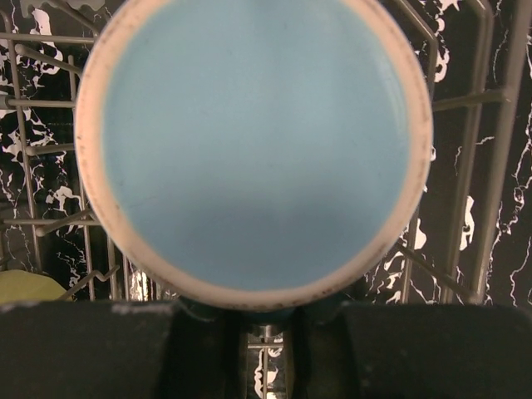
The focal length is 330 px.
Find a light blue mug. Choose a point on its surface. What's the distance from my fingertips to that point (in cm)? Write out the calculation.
Where the fingertips would meet: pixel (265, 245), depth ~ 14.9 cm
Light blue mug: pixel (253, 133), depth ~ 7.1 cm
Ahead = object depth - fingertip depth = 7.1 - 14.9 = -7.8 cm
Right of the fingertips ~ -0.2 cm
Down from the fingertips ~ -3.5 cm
Straight-line distance = sqrt(ahead**2 + right**2 + down**2) = sqrt((-7.8)**2 + (-0.2)**2 + (-3.5)**2) = 8.6 cm
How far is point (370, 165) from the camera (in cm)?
7.2
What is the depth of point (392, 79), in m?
0.072
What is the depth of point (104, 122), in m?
0.070
